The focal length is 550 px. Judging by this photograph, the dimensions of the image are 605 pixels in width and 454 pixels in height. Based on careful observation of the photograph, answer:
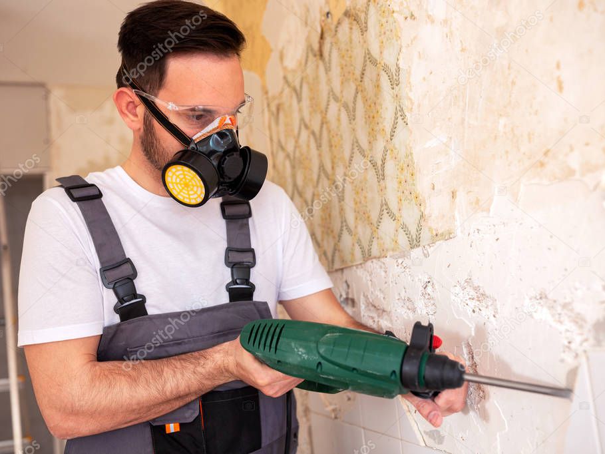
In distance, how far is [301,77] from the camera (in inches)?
77.7

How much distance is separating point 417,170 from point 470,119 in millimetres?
211

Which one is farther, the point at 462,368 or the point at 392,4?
the point at 392,4

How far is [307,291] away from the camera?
4.74ft

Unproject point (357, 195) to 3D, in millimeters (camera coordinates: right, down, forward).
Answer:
(156, -90, 1579)

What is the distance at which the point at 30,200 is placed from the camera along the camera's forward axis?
3.57 m

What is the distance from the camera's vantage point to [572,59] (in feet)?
2.76

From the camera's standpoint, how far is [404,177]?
131 centimetres

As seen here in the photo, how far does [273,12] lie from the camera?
226 cm

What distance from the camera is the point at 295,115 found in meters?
2.07

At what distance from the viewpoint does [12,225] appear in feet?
11.6

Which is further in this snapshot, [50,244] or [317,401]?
[317,401]

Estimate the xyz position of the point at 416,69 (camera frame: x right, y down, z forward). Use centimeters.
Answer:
(25, -35, 123)

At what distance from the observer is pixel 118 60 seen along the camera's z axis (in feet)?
11.0

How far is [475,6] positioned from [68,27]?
2.61 meters

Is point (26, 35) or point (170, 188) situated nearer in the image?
point (170, 188)

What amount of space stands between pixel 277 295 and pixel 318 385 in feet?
1.19

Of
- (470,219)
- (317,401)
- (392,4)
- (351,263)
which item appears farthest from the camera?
(317,401)

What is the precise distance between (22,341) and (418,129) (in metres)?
0.95

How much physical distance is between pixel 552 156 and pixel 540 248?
0.50ft

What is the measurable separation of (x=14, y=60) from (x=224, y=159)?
101 inches

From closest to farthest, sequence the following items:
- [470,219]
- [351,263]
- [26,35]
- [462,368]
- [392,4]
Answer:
[462,368]
[470,219]
[392,4]
[351,263]
[26,35]

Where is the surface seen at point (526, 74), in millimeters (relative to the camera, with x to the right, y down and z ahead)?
(375, -256, 927)
